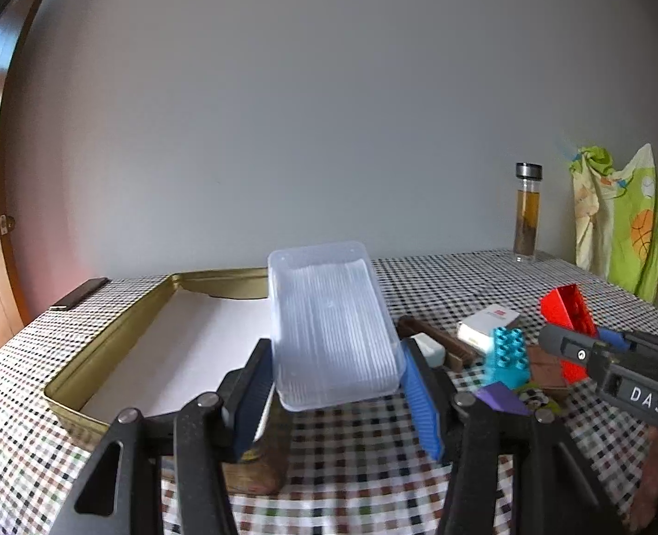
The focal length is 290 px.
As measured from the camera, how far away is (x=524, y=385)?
0.498 feet

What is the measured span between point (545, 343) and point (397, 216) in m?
0.438

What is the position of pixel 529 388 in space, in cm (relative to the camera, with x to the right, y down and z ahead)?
(14.0, 8.4, 14.8)

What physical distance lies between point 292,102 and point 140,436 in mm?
542

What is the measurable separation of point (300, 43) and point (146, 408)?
2.012ft

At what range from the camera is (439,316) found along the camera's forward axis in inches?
12.68

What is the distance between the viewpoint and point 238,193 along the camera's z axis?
507mm

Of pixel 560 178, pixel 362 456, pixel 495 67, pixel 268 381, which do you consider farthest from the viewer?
pixel 560 178

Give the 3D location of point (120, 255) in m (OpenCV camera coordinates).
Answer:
(-0.472, -0.030, 0.515)

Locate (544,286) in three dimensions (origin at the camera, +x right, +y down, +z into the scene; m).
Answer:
(0.364, 0.030, 0.377)

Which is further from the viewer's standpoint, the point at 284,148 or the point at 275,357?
the point at 284,148

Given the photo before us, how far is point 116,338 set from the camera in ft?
0.736

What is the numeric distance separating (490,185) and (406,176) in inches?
8.17

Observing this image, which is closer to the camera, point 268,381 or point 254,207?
point 268,381

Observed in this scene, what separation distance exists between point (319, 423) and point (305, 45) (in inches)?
23.60

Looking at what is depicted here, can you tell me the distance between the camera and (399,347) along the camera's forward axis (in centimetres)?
10.8

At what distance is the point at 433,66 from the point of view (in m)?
0.454

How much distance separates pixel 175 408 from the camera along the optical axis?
0.598 ft

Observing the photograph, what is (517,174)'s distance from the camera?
47.1 centimetres

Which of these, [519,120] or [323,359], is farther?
[519,120]

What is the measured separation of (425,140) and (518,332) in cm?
43.4

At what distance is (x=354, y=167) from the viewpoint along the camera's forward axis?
1.674ft

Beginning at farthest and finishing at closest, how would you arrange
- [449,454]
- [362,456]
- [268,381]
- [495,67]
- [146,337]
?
[495,67]
[146,337]
[362,456]
[268,381]
[449,454]
